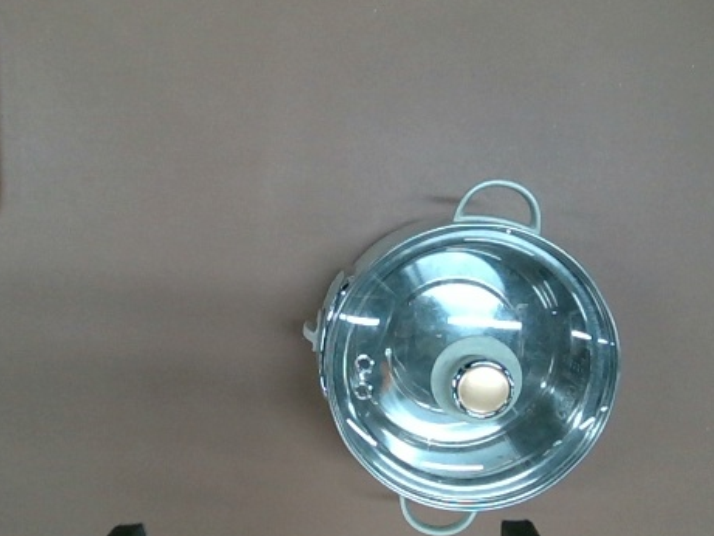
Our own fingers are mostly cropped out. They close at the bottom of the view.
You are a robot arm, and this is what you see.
Prompt: How far are the tips of the gripper jaws from the pot at 465,341? Use centimetres. Reply in plain English.
Response: Looks like 31.7 cm.

